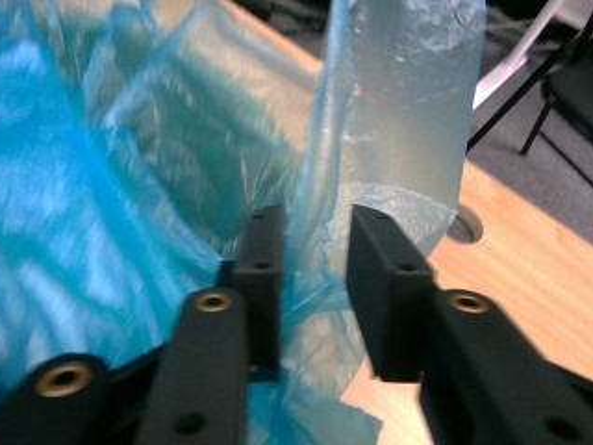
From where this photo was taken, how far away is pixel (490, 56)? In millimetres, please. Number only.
1709
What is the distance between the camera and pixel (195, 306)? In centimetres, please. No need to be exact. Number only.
7
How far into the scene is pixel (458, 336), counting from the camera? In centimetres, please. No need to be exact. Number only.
6
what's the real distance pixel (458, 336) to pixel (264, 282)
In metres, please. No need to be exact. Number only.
0.03
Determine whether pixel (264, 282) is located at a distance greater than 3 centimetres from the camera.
yes
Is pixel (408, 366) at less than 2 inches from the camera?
no
